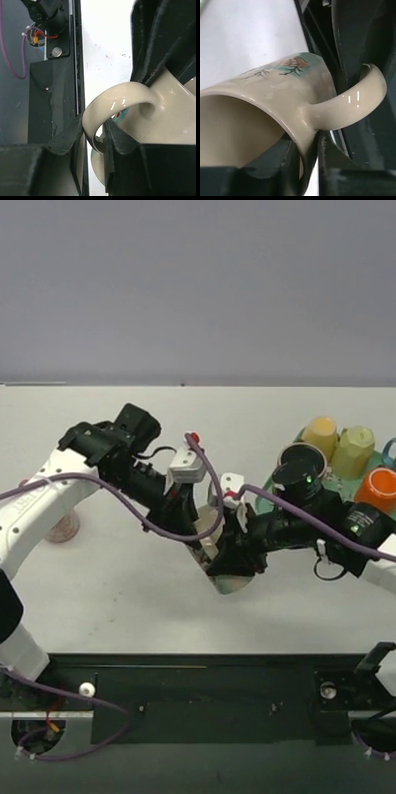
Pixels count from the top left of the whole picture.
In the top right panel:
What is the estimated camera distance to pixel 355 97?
0.112m

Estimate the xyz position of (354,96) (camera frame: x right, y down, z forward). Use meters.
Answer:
(0.031, -0.001, 0.112)

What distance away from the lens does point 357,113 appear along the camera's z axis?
0.113 meters

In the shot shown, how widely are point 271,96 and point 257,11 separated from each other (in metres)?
0.382

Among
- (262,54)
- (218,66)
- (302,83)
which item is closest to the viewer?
(302,83)

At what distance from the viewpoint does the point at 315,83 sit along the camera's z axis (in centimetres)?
15.3

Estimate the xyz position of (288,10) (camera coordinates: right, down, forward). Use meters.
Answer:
(-0.020, -0.194, 0.463)

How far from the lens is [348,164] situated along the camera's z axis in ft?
0.253

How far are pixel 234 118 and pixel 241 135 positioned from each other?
0.060ft

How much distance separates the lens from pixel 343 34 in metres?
0.099

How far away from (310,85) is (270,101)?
0.146 ft

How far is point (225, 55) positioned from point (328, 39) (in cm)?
30.6

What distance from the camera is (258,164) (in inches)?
3.15

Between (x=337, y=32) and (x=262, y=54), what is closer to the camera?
(x=337, y=32)

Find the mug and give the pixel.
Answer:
[262, 111]

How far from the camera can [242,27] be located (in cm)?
42.3

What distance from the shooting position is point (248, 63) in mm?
402

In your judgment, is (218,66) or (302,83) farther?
(218,66)
